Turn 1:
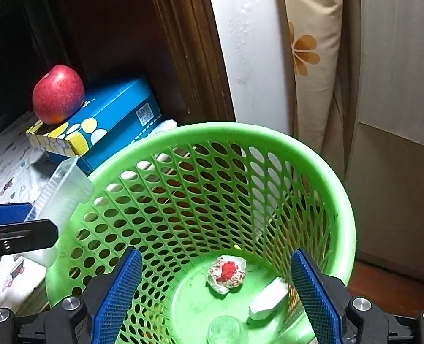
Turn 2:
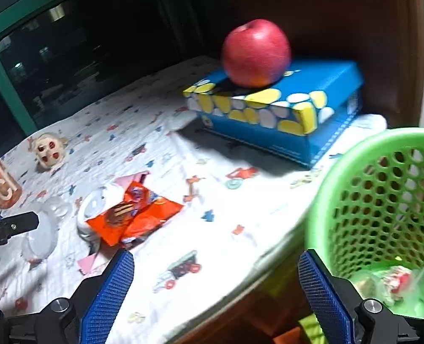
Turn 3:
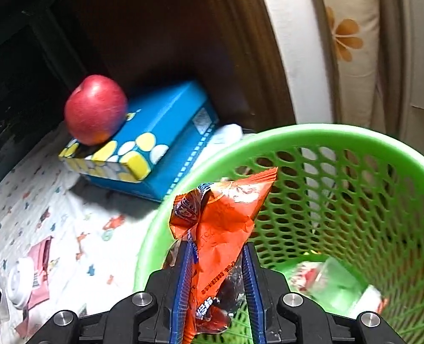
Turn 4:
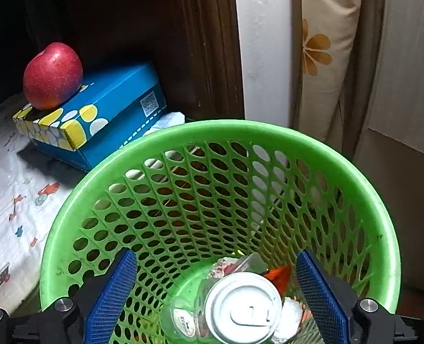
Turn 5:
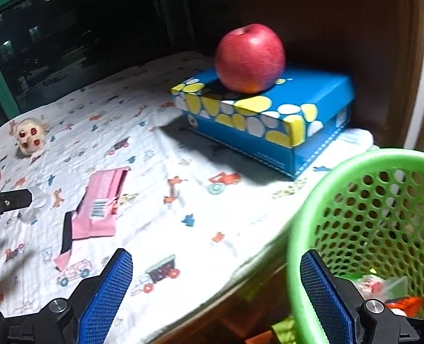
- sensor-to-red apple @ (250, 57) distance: 26.9 cm
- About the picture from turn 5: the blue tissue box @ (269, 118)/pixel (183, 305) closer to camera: pixel (183, 305)
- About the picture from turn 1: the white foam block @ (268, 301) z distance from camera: 31.0 cm
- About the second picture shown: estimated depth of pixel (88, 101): 77.6 cm
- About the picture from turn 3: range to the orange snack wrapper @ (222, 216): 12.1 cm
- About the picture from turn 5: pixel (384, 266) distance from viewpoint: 32.4 cm
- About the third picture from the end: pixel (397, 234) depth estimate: 21.8 cm
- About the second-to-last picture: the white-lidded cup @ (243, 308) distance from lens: 26.1 cm
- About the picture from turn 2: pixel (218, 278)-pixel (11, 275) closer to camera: pixel (218, 278)
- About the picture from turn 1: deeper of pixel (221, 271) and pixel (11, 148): pixel (11, 148)
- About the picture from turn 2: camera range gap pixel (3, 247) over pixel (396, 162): 15.7 cm
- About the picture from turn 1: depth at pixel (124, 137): 36.9 cm
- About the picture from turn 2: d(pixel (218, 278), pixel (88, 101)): 76.5 cm
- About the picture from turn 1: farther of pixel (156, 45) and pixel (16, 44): pixel (16, 44)
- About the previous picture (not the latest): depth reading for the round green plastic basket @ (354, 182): 19.0 cm
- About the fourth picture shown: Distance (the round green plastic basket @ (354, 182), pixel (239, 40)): 25.4 cm
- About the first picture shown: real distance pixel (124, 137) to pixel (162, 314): 27.4 cm
